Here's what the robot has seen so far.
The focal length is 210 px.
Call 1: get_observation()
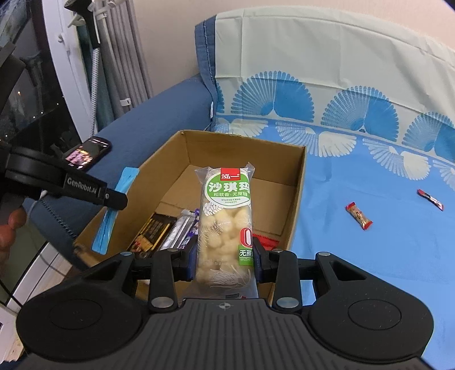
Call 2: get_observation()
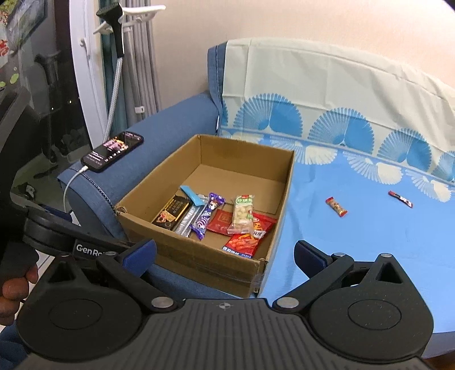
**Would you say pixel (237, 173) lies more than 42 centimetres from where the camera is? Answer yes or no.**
yes

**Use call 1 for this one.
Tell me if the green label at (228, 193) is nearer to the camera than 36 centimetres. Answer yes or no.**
yes

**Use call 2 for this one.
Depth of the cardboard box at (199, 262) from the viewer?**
32.7 centimetres

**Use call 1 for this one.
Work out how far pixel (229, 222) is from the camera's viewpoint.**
13.5 centimetres

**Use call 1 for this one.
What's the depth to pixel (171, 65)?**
88.3 centimetres

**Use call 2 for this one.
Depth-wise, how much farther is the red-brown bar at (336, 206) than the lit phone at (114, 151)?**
8.2 centimetres

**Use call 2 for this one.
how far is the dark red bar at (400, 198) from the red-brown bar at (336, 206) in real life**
27.8 centimetres

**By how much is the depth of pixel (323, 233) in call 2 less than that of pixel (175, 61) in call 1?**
39.4 centimetres

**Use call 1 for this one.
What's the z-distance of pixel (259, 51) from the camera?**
55.6 centimetres

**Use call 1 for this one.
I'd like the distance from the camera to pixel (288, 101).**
61.0 centimetres

